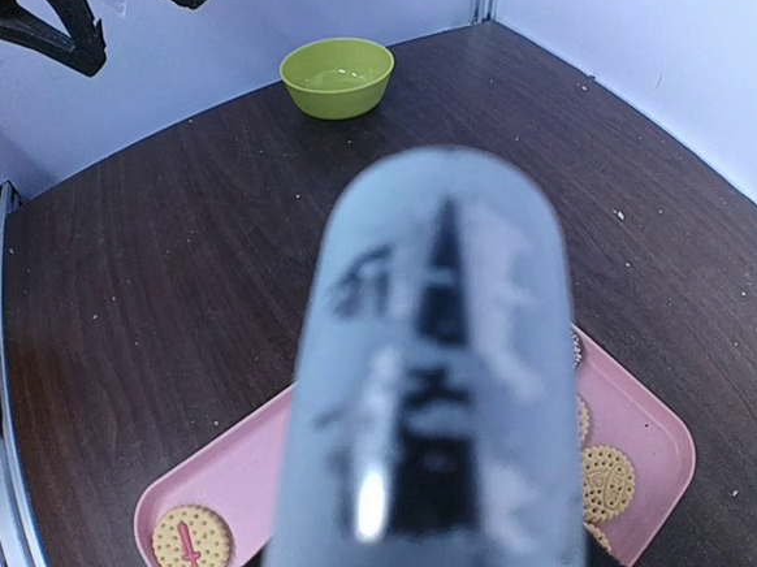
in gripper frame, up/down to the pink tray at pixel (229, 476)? down 12.4 centimeters
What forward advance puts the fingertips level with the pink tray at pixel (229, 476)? approx. 8.7 centimeters
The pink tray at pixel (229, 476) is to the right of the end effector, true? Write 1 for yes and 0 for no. 0
